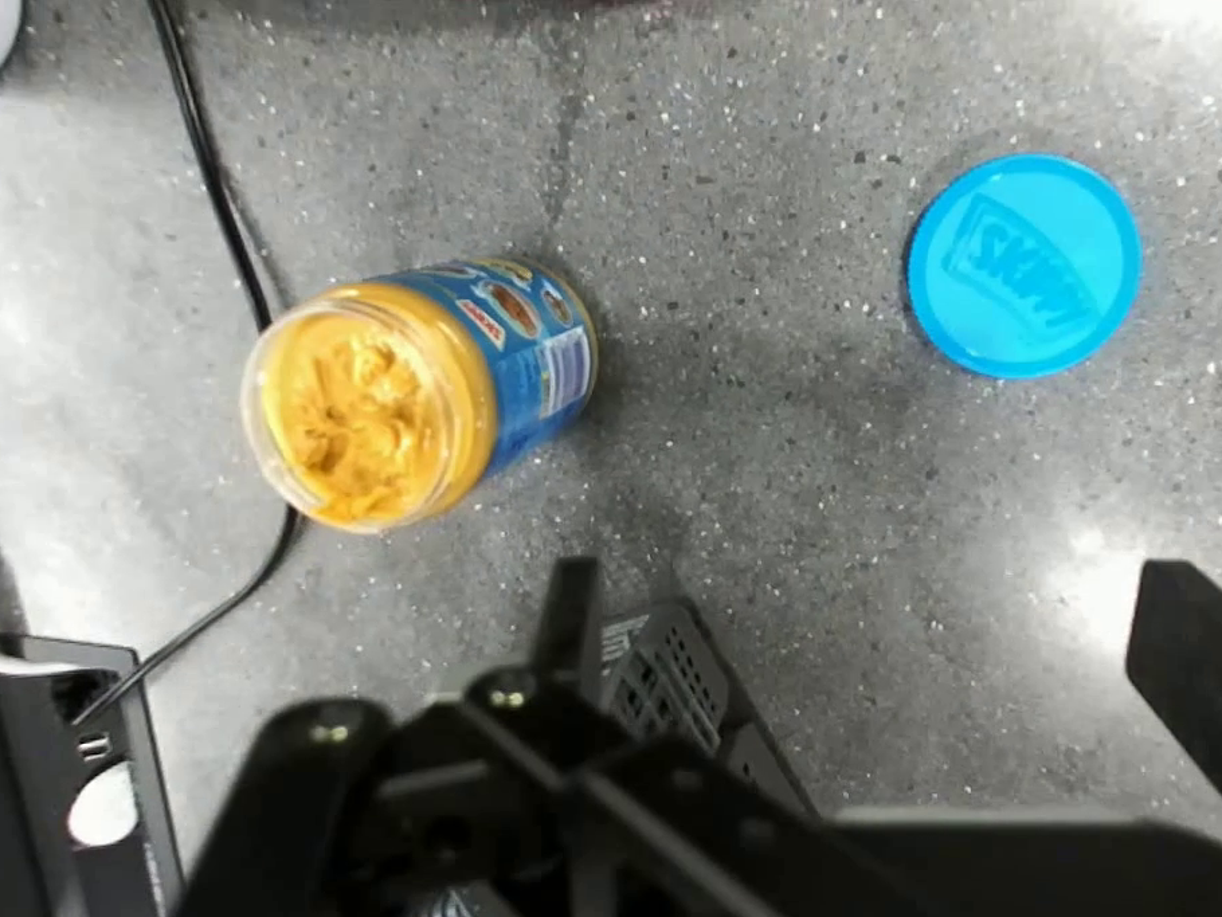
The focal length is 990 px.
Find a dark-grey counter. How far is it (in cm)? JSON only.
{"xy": [779, 454], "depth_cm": 37.8}
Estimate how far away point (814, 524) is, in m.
0.383
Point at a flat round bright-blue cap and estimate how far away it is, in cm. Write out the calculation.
Pixel: (1023, 265)
Opposite edges: (904, 266), (1142, 266)
Apparent size = 1142 - 904 = 238 px
Real size ≈ 7.3 cm
Distance = focal length × real size / apparent size = 990 × 7.3 / 238 = 30.4 cm
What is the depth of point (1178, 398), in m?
0.336
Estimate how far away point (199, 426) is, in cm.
44.3
